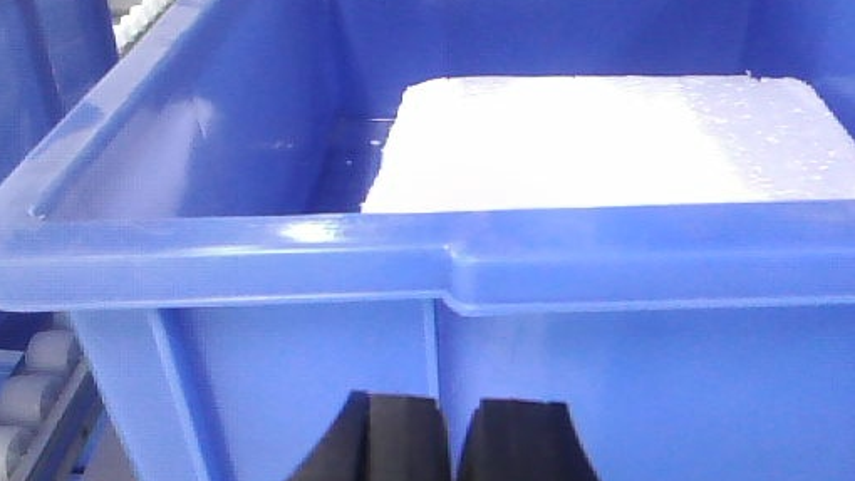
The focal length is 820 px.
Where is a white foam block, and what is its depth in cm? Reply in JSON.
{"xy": [621, 143], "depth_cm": 43.1}
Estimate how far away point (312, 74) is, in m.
0.546
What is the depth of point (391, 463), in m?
0.098
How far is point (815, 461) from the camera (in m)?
0.240
